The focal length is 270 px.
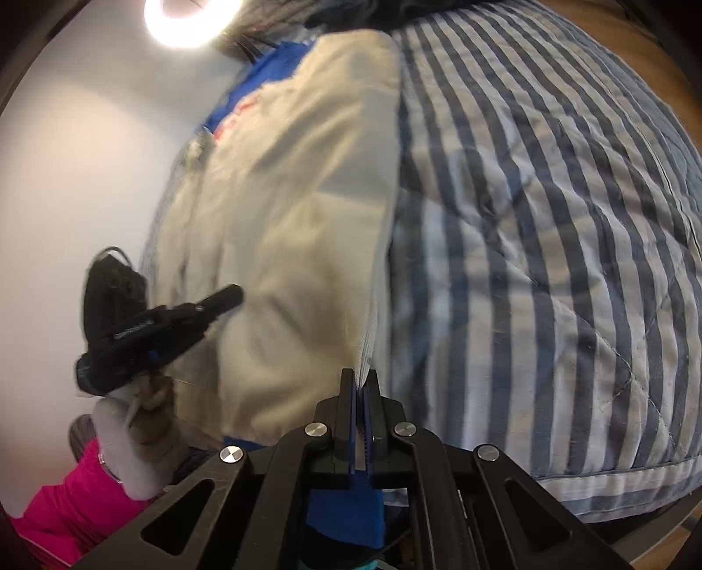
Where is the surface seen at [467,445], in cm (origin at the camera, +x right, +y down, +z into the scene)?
(5.8, 7.3, 11.5)

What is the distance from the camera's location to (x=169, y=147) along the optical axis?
57.4 cm

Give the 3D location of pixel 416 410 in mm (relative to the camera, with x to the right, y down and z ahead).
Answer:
(33, 56, 131)

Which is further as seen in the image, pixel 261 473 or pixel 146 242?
pixel 146 242

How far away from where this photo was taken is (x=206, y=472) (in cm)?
5.6

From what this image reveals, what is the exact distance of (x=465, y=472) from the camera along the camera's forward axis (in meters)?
0.062

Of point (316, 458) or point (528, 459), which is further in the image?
point (528, 459)

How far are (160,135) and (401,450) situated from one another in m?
0.941

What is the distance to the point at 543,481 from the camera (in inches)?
3.56

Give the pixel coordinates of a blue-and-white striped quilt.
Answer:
(548, 241)

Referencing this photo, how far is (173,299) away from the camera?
0.313 m

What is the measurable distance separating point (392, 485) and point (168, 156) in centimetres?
90.4

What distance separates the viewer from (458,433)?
0.118m

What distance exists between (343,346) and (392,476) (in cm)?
7.9

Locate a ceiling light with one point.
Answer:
[190, 21]

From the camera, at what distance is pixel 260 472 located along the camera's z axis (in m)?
0.062

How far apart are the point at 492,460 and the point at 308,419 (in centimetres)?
10.3

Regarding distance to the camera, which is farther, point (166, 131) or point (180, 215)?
point (166, 131)

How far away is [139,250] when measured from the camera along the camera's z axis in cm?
51.8
